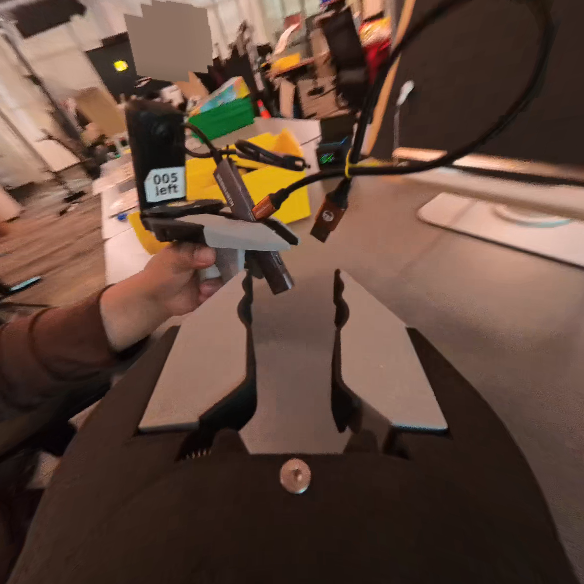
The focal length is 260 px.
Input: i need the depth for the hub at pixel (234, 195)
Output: About 0.194 metres
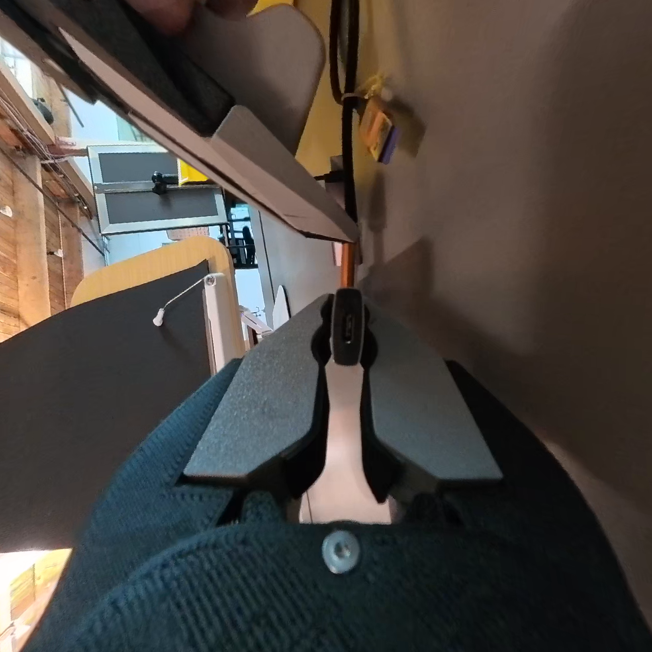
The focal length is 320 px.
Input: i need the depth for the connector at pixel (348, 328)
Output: About 0.095 metres
